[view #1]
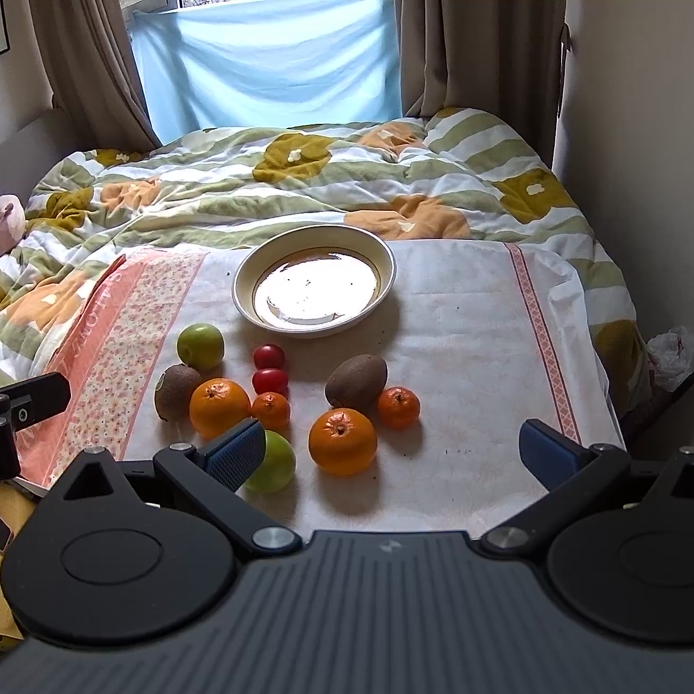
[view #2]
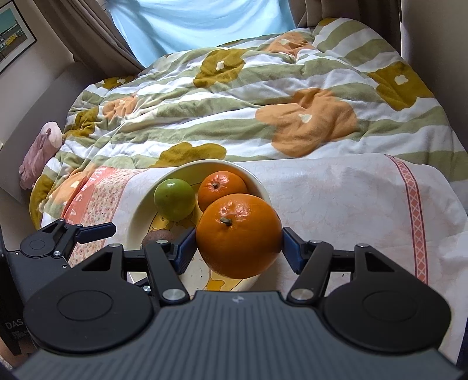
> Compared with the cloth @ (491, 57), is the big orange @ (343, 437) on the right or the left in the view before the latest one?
left
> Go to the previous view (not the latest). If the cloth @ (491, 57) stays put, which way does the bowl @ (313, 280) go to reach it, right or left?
right
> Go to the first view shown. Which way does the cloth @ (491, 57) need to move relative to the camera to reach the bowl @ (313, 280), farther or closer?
closer
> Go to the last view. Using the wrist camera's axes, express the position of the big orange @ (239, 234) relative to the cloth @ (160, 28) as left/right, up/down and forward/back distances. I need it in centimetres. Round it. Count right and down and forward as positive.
+53, +108, -106
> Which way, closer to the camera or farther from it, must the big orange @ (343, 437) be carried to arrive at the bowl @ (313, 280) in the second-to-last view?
farther
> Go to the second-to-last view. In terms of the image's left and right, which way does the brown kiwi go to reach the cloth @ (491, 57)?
right
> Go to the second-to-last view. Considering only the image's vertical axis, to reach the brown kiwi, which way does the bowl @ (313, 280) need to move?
down
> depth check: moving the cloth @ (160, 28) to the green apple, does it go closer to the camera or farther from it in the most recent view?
closer
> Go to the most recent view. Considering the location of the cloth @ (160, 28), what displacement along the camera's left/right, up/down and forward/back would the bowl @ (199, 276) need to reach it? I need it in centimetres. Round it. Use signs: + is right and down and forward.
-48, -116, +94
